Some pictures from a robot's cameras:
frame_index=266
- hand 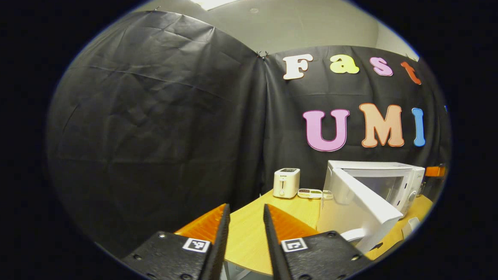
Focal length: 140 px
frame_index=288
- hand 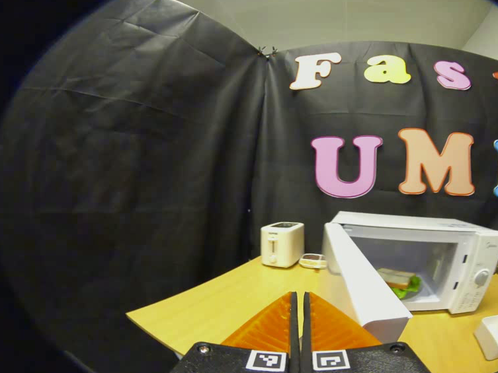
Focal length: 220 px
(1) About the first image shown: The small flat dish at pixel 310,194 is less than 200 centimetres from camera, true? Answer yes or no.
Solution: yes
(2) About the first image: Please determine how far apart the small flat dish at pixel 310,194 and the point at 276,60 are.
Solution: roughly 128.3 centimetres
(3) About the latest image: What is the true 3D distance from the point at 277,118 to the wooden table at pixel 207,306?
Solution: roughly 96.0 centimetres
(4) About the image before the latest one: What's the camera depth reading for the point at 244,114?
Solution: roughly 80.5 centimetres
